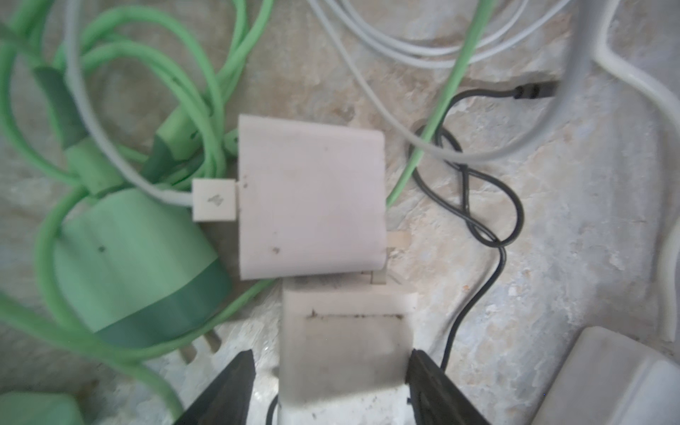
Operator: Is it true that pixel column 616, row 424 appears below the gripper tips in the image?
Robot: yes
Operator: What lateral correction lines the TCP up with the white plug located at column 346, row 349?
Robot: 0.5cm to the right
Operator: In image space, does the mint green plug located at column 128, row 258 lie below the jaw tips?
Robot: no
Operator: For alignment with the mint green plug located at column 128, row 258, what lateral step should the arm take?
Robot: 6.1cm to the left
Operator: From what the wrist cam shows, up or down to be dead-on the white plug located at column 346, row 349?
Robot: up
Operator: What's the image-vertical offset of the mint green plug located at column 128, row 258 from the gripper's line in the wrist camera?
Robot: 4.7cm up
